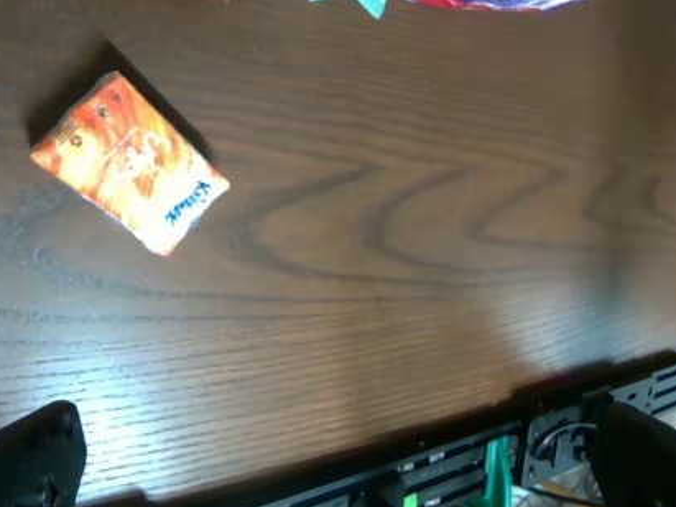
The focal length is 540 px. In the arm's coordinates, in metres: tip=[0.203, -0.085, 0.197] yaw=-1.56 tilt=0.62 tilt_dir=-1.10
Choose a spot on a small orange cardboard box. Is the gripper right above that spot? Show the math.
Small orange cardboard box: at (129, 160)
Going straight down, the gripper lands at: (107, 240)
Gap right in the image ≈ 0.006 m
Gap up in the image ≈ 0.041 m
Image right, in the arm's axes = (cos(yaw), sin(yaw)) = (cos(-1.56), sin(-1.56)) = (0.011, -1.000)
Image up, in the arm's axes = (-sin(yaw), cos(yaw)) = (1.000, 0.011)
Move = gap right * image right + gap up * image up = 0.006 * (0.011, -1.000) + 0.041 * (1.000, 0.011) = (0.041, -0.006) m
New position = tip + move = (0.203, -0.085) + (0.041, -0.006) = (0.244, -0.091) m
Distance to move = sqrt(0.041^2 + (-0.006)^2) = 0.041 m
Lined up (within 0.02 m)? 0.041 >= 0.02, so no
